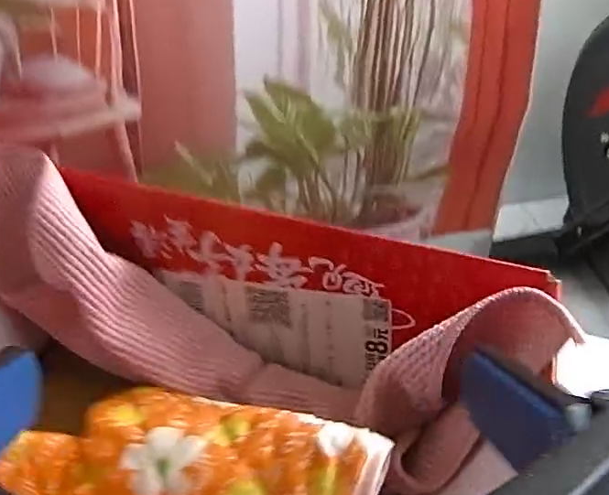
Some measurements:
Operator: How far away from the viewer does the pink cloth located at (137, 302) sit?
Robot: Maybe 13.6 inches.
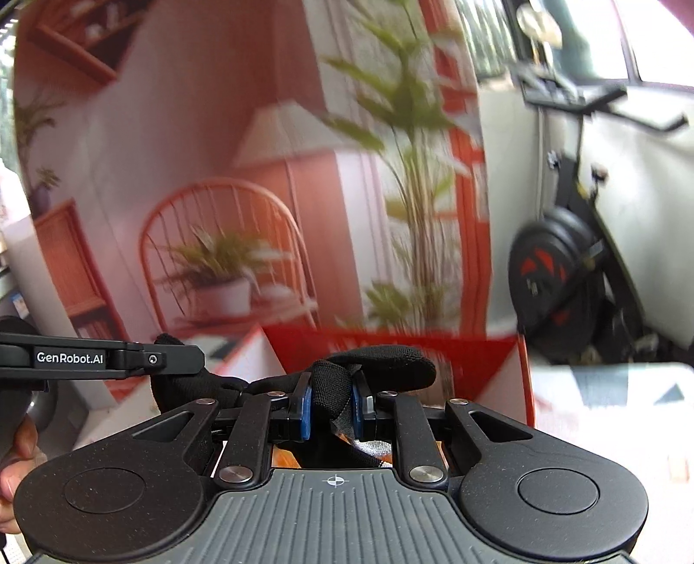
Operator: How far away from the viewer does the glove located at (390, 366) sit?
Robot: Maybe 5.2 inches.
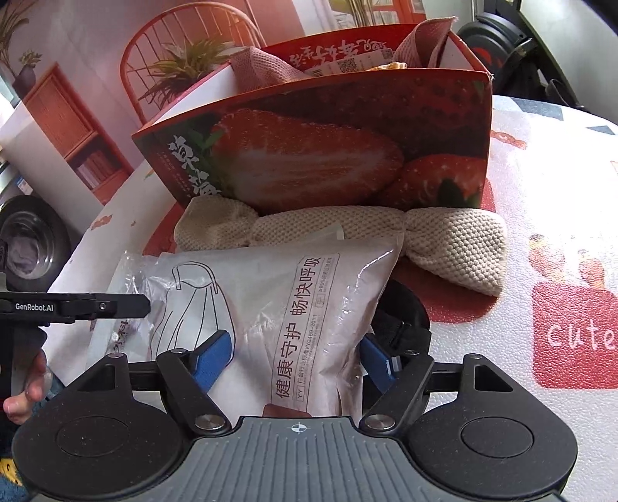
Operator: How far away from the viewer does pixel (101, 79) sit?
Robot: Maybe 21.4 inches.
